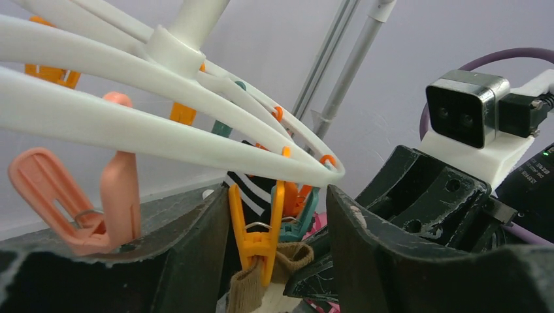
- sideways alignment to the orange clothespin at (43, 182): Left 3.8 inches
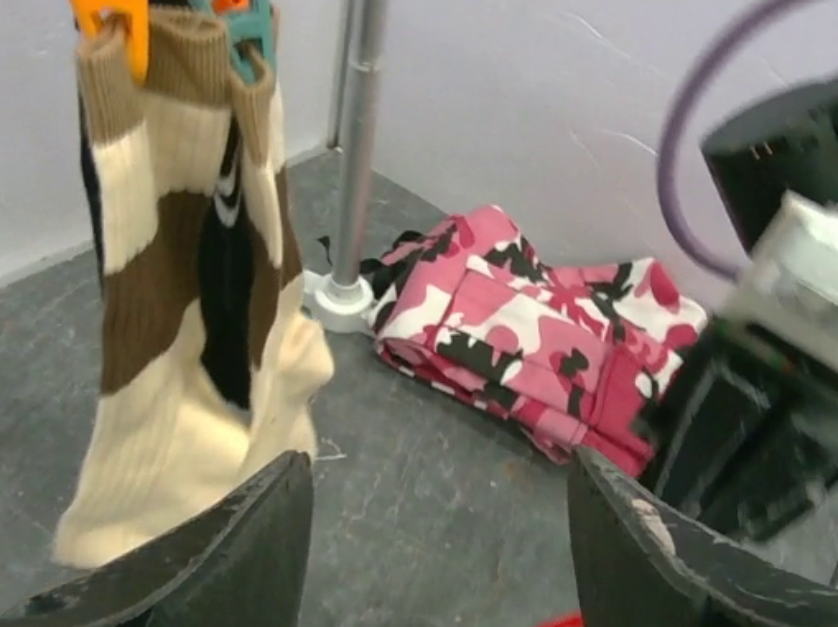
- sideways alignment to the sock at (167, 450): Left 5.0 inches
